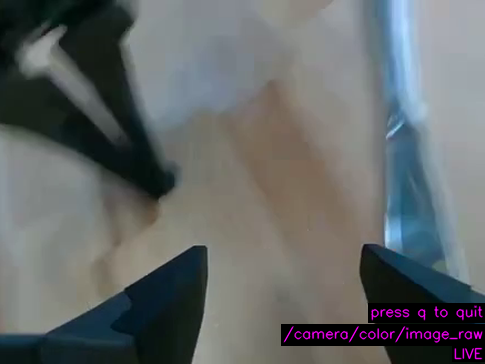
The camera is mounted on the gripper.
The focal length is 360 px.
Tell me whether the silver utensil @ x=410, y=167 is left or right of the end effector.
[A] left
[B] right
B
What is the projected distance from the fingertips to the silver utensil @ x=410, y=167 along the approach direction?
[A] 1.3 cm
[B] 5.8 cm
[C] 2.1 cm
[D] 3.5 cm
D
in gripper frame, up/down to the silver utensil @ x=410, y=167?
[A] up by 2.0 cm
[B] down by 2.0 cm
A
